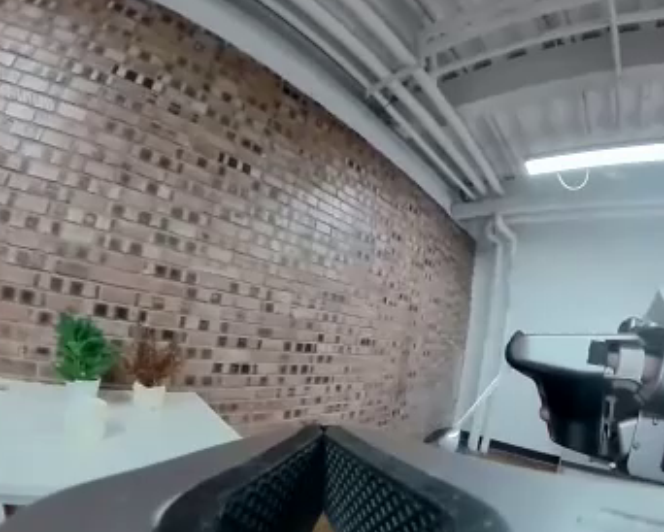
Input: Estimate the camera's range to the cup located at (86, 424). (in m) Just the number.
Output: 0.51
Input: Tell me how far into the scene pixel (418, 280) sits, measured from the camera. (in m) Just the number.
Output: 2.34
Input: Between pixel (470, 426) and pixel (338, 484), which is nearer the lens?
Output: pixel (338, 484)
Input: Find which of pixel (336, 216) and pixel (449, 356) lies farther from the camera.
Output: pixel (449, 356)
